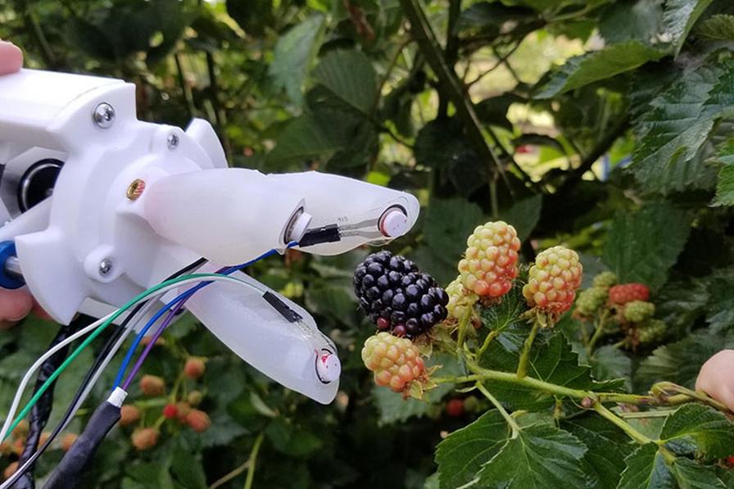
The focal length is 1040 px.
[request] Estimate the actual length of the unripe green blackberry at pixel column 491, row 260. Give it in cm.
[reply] About 2.1 cm
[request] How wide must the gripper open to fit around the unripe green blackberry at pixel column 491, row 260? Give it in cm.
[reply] About 1.4 cm
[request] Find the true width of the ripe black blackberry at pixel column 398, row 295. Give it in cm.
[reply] About 2.0 cm
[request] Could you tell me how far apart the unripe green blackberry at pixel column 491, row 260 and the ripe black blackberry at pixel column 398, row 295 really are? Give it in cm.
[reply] About 2.8 cm
